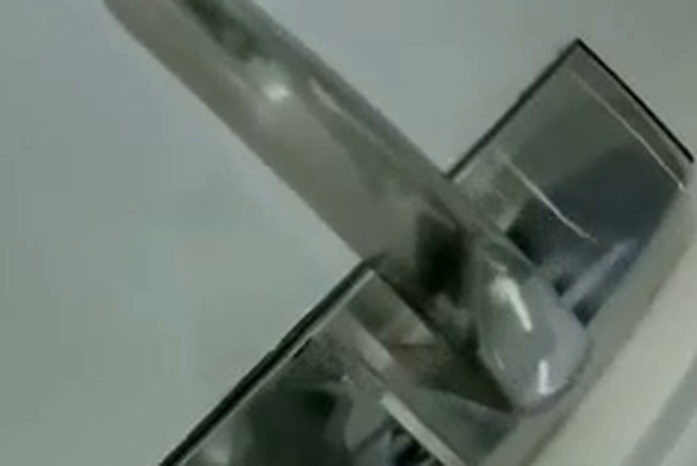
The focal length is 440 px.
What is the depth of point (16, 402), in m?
0.136
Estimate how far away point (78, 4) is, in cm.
15.5
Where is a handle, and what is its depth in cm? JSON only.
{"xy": [455, 271], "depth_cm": 7.3}
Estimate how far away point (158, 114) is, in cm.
14.8
